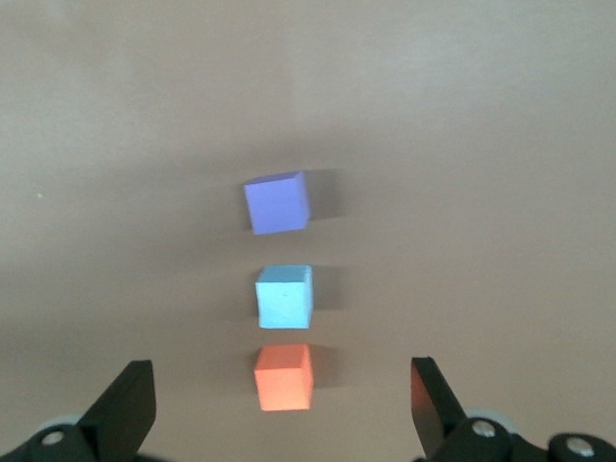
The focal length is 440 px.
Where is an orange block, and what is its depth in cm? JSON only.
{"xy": [282, 371], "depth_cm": 55.7}
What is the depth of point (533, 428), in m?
0.599
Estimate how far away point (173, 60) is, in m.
0.536
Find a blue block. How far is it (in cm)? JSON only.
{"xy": [284, 299], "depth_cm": 53.0}
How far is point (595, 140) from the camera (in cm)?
50.1
